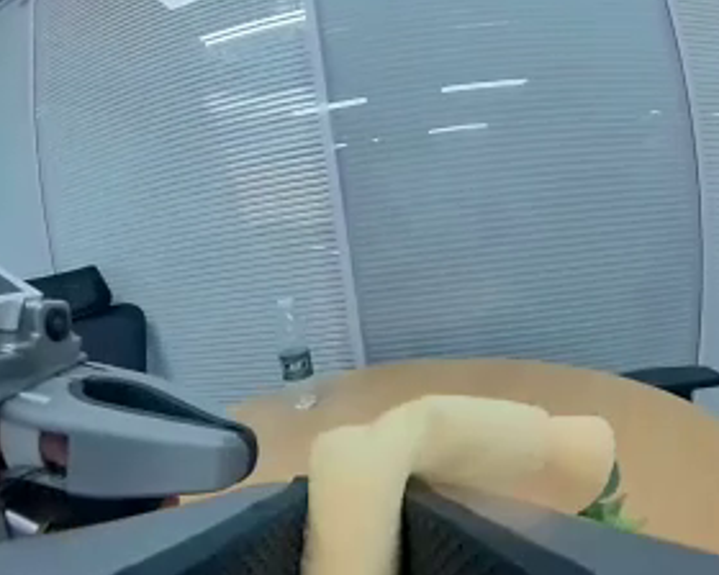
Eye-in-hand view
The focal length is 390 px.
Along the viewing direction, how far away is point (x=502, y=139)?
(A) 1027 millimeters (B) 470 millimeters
(A)

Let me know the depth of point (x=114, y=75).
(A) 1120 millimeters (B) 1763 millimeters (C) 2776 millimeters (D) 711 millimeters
(A)

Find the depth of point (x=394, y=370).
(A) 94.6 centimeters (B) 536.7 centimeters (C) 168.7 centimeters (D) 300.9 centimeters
(A)

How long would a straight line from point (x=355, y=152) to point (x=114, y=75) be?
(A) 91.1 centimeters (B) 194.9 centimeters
(A)

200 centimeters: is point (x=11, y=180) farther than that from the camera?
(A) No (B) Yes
(A)

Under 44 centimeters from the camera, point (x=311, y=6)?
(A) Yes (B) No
(B)

